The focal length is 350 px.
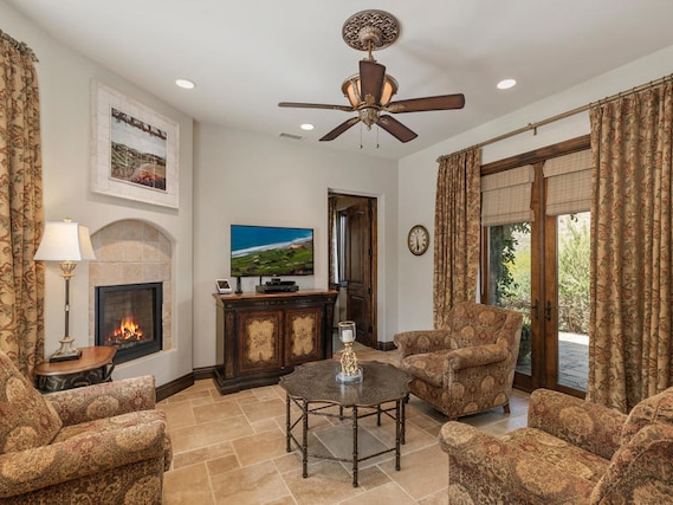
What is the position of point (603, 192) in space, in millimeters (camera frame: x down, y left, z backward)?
(-511, -2266, -2873)

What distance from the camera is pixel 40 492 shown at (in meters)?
1.40

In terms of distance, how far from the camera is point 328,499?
2.07m

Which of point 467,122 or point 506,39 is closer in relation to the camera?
point 506,39

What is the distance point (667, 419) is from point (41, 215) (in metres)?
3.52

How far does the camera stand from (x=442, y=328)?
3.71 m

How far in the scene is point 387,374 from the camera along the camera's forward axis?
2.70 metres

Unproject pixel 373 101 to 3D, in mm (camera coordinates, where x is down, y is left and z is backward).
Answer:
(-982, -239, -2234)

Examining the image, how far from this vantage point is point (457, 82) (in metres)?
3.18

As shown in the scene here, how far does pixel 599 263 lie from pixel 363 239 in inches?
138

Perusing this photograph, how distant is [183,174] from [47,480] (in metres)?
3.15

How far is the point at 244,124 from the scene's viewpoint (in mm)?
4214

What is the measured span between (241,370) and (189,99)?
2.92m

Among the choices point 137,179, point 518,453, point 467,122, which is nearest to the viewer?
point 518,453

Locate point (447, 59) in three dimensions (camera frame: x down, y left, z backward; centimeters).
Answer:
(-158, -92, -282)

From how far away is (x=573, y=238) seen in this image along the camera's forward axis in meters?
3.35

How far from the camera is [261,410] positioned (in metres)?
3.33

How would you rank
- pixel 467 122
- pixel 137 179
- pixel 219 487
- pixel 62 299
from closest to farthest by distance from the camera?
1. pixel 219 487
2. pixel 62 299
3. pixel 137 179
4. pixel 467 122

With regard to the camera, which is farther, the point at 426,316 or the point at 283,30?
the point at 426,316

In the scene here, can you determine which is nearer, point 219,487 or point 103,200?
point 219,487

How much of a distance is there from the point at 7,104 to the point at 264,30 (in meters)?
1.71

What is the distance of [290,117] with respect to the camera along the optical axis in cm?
396

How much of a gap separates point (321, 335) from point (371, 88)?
3008mm
